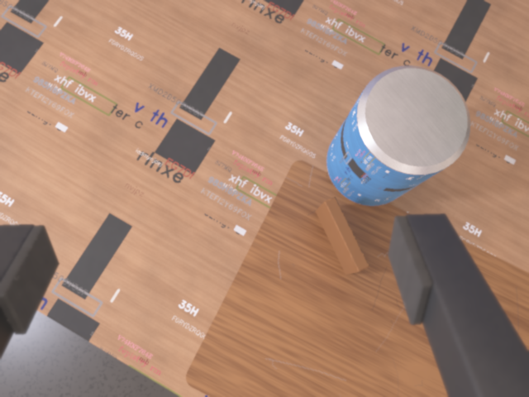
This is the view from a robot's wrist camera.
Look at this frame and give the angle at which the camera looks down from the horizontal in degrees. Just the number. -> 78
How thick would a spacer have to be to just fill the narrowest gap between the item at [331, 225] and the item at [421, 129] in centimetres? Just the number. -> 1.7
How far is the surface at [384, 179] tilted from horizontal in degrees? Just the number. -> 90
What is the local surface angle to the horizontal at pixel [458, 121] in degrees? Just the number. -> 0
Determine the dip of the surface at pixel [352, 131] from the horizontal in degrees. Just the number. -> 90
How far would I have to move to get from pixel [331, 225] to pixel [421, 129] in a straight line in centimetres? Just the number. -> 10.3
